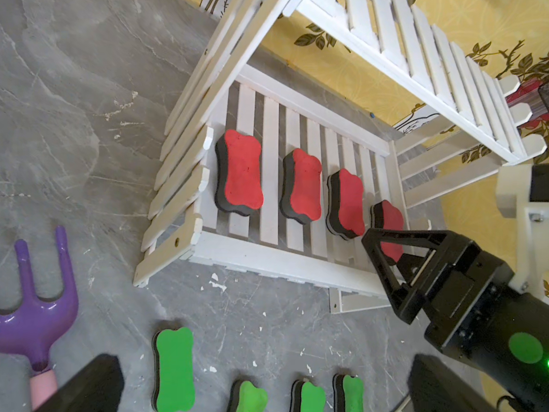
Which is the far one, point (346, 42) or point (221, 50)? point (221, 50)
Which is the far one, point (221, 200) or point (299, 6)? point (221, 200)
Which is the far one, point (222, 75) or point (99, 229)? point (99, 229)
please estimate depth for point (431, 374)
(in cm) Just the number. 8.8
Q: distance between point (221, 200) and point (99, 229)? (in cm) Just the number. 16.3
